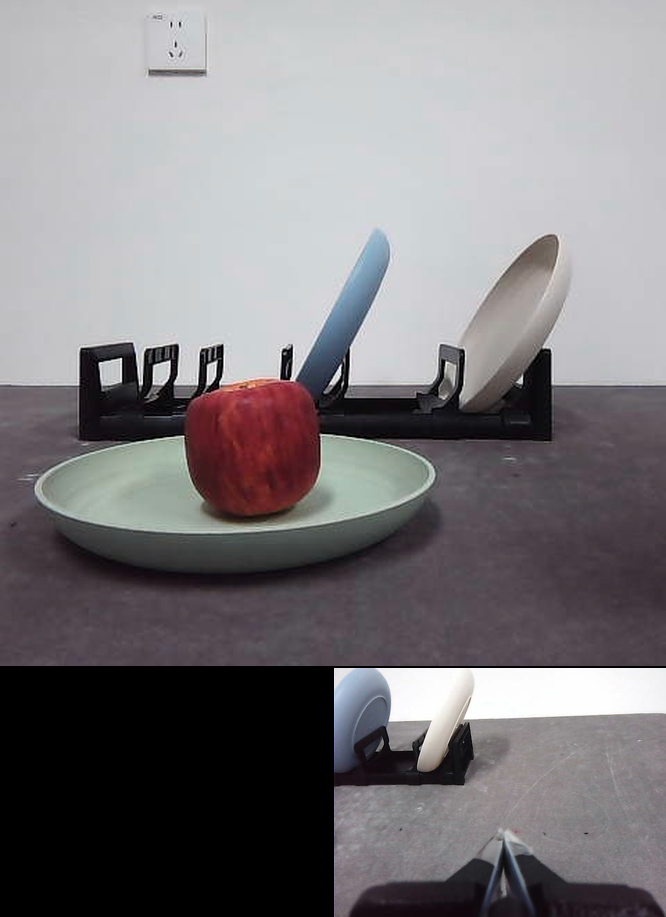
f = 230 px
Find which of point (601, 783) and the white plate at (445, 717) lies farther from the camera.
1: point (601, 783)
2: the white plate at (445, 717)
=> 1: point (601, 783)
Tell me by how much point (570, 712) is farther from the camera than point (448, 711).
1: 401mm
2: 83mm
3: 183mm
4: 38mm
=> 1: 401mm
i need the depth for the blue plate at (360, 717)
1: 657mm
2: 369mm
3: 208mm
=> 2: 369mm
